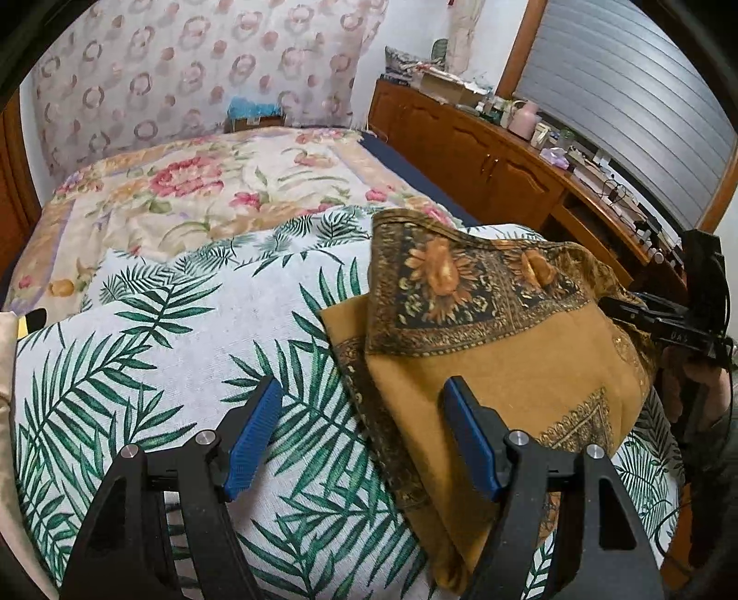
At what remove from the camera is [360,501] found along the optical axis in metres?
0.10

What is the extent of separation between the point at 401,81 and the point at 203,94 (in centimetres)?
119.8

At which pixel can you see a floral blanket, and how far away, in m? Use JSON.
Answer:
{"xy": [194, 194], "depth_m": 0.623}

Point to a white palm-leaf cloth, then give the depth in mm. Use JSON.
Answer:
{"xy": [185, 333], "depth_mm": 131}

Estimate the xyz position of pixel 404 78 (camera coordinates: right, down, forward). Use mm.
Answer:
(268, -1445, 1331)

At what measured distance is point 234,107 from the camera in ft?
3.94

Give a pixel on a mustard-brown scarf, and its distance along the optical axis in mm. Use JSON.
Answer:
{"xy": [498, 351], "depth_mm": 125}

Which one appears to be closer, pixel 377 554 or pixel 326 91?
pixel 377 554

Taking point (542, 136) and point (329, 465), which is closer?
point (329, 465)

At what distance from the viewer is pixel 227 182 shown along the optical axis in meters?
0.69

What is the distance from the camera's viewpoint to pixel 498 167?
1105 millimetres

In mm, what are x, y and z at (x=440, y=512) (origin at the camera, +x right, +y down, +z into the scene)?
(31, 78, 88)

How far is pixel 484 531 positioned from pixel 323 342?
119 millimetres

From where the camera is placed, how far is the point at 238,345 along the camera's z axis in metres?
0.14

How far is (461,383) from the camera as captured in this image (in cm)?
10.3

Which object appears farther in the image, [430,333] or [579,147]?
[579,147]

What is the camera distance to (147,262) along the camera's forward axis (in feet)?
1.25

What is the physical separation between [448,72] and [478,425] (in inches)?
78.67

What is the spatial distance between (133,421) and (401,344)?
13.1 cm

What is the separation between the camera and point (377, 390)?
0.13m

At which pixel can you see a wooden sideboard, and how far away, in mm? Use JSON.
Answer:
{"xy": [498, 157], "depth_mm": 1082}
